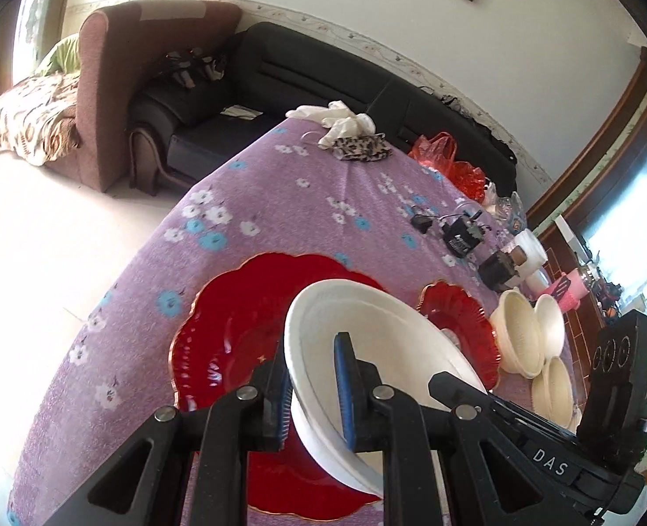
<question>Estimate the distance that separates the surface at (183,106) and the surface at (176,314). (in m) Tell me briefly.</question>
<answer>About 1.060 metres apart.</answer>
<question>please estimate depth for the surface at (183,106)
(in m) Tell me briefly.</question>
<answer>The depth is 0.859 metres.</answer>
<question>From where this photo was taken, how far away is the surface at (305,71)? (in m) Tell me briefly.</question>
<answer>Roughly 1.133 metres from the viewpoint.</answer>
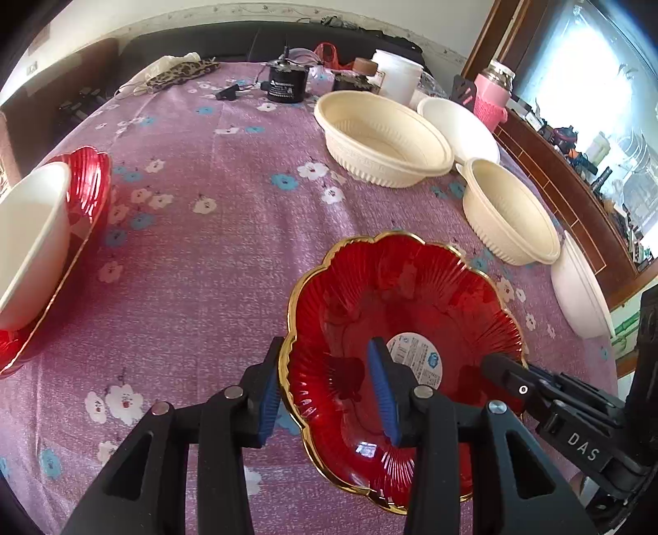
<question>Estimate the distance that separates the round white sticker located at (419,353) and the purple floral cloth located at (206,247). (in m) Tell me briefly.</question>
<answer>About 0.154 metres apart.</answer>
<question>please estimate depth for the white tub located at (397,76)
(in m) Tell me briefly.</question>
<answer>The depth is 0.282 metres.</answer>
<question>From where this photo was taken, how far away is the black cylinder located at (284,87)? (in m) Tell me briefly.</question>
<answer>Roughly 0.279 metres from the viewpoint.</answer>
